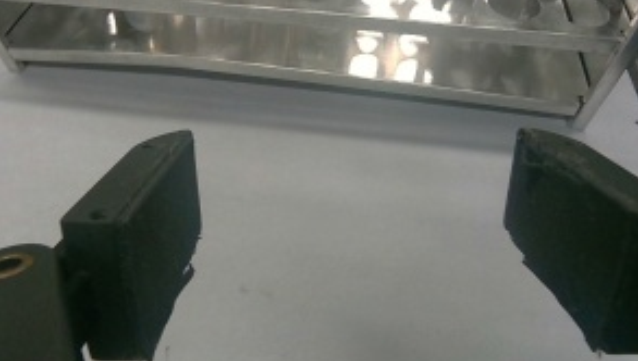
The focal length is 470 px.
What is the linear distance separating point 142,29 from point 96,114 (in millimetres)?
39

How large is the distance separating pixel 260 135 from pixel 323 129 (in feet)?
0.081

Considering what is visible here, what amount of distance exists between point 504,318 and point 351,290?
46 mm

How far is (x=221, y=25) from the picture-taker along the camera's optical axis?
187 millimetres

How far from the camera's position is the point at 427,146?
7.15 inches

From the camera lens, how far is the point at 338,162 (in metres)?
0.176

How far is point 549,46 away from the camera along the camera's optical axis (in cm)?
15.8

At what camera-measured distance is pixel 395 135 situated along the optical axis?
0.184 metres

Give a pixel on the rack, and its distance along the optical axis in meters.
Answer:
(295, 11), 0.159 meters

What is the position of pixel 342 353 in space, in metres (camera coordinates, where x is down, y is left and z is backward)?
(0.050, -0.007, -0.137)

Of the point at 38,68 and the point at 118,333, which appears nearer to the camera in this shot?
the point at 118,333

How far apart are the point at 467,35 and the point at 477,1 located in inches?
0.51

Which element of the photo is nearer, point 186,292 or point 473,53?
point 186,292

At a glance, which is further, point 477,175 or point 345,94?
point 345,94

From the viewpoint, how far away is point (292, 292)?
5.78 inches

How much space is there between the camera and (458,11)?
0.502 feet

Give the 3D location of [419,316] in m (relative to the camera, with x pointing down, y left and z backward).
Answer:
(0.041, -0.030, -0.143)

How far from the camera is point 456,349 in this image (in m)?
0.138
